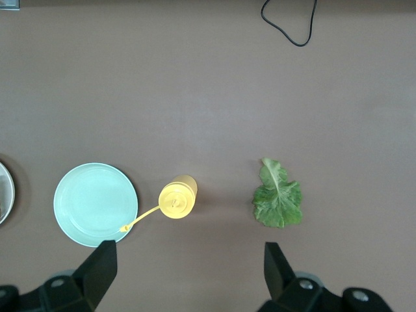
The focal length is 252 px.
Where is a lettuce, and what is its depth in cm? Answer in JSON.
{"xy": [277, 198], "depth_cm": 58.4}
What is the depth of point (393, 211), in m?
0.600
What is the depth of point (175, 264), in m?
0.611
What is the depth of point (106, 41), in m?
0.597
